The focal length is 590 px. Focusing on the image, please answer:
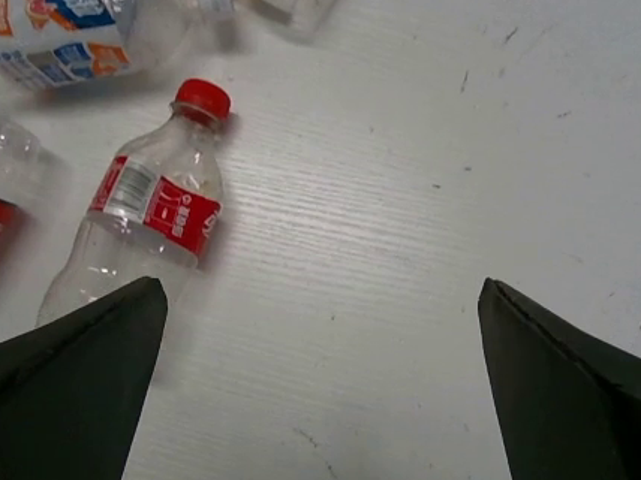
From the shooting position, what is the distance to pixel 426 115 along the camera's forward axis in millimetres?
351

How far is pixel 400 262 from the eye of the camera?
1.109 ft

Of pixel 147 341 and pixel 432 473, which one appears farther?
pixel 432 473

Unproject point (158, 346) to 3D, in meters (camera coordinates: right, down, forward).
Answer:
(-0.041, 0.027, 0.150)

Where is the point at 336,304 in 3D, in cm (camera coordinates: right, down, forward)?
(0.9, 3.6, 33.5)

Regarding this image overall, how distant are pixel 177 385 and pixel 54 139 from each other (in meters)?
0.16

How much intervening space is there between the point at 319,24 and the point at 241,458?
0.850 feet

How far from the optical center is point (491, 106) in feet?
1.15

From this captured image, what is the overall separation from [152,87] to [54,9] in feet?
0.24

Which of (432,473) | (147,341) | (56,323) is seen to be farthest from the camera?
(432,473)

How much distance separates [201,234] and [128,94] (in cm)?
11.1

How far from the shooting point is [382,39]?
1.176 feet

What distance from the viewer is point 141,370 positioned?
0.14 meters

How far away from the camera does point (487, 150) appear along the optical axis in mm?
348

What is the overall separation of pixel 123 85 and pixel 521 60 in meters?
0.24

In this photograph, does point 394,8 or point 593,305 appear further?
point 394,8

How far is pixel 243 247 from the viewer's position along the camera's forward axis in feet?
1.12

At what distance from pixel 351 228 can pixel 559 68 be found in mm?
165

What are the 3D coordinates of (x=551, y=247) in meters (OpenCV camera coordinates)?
(0.136, 0.004, 0.339)

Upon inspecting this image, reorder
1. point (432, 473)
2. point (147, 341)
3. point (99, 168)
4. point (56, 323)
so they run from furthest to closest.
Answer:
point (99, 168) > point (432, 473) > point (147, 341) > point (56, 323)

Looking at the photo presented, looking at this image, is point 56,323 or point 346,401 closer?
point 56,323

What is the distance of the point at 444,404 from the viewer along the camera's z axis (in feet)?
1.07

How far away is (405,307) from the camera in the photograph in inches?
13.16
